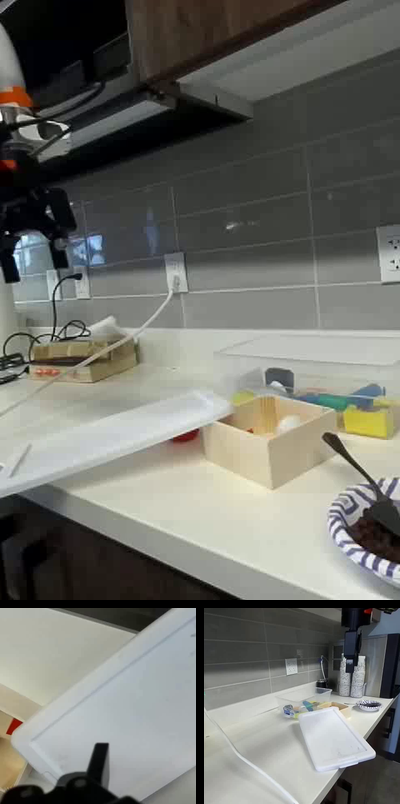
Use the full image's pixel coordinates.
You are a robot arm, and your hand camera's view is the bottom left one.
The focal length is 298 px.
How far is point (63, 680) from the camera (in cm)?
45.0
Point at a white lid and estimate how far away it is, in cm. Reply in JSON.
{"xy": [146, 702], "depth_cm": 41.2}
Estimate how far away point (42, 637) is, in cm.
43.1
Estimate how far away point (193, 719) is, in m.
0.42
